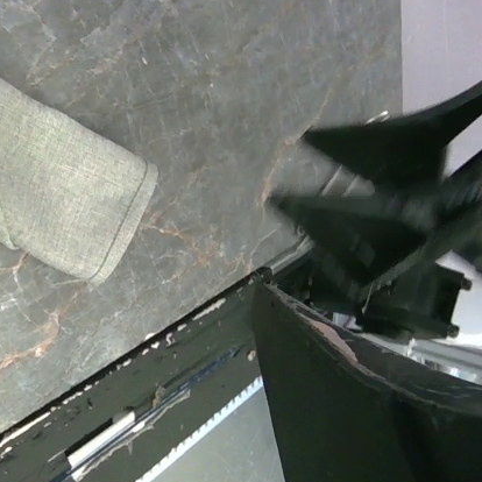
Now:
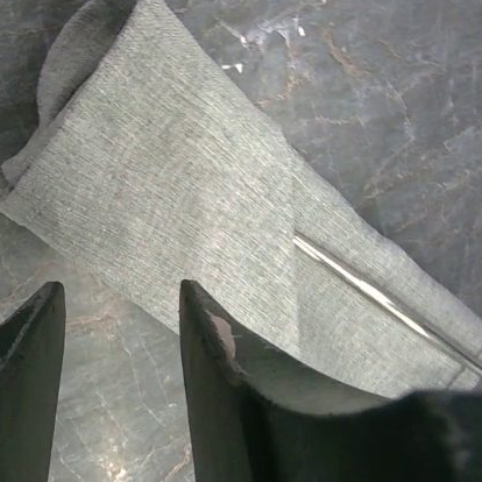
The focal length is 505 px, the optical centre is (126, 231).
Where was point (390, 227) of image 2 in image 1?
[59, 105]
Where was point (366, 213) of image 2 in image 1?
[34, 95]
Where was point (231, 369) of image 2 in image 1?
on the gripper
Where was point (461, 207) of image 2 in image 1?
[112, 86]
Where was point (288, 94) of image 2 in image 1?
out of view
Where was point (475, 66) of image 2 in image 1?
out of view
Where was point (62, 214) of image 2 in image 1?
out of view
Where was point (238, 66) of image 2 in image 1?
out of view
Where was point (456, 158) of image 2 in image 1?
[95, 51]
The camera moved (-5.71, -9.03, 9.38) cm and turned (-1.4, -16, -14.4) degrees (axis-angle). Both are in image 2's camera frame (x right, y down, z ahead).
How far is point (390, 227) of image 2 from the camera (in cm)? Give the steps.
Match in image 1: (59, 105)
Lens distortion: small
Without the rotation = (59, 105) rotated by (1.4, 16, 14.4) degrees = (235, 95)
Shift in x = 235 − 390 = -155 px
Pixels from centre = 235 − 126 = 109 px
Depth = (focal length × move right − pixels from centre × move ahead) / shift = (505 × (-5.71) − 109 × 9.38) / (-155) = (-2883.55 − 1022.42) / (-155) = -3905.97 / (-155) = 25.2 cm
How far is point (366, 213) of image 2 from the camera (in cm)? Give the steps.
Match in image 1: (34, 95)
Lens distortion: small
Without the rotation = (34, 95) rotated by (1.4, 16, 14.4) degrees = (213, 81)
Shift in x = 213 − 366 = -153 px
Pixels from centre = 213 − 126 = 87 px
Depth = (focal length × move right − pixels from centre × move ahead) / shift = (505 × (-5.71) − 87 × 9.38) / (-153) = (-2883.55 − 816.06) / (-153) = -3699.61 / (-153) = 24.2 cm
